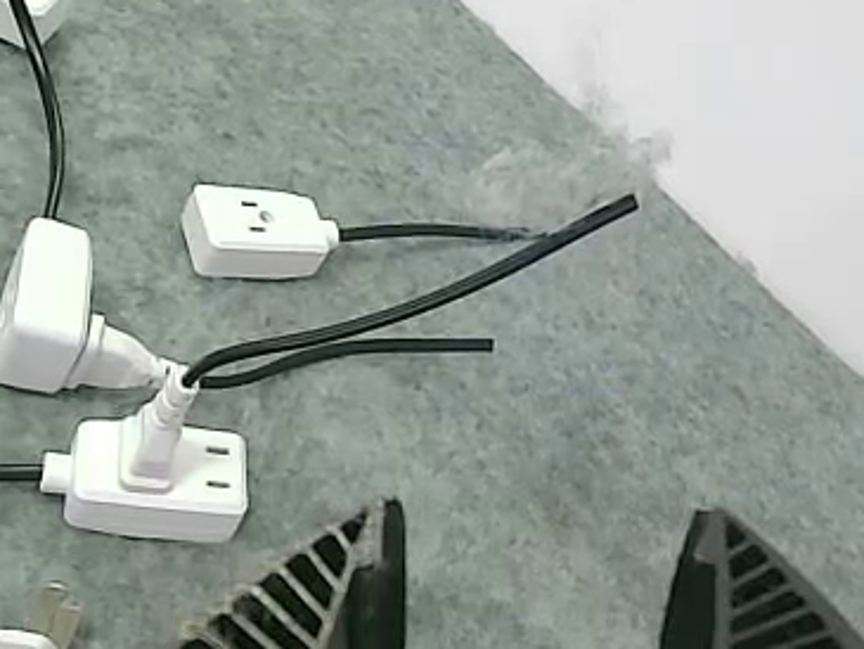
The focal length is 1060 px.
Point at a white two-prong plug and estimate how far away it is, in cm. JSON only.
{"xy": [150, 477], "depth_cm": 30.0}
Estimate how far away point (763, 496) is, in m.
0.476
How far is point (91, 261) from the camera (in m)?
0.335
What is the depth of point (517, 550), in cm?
38.3
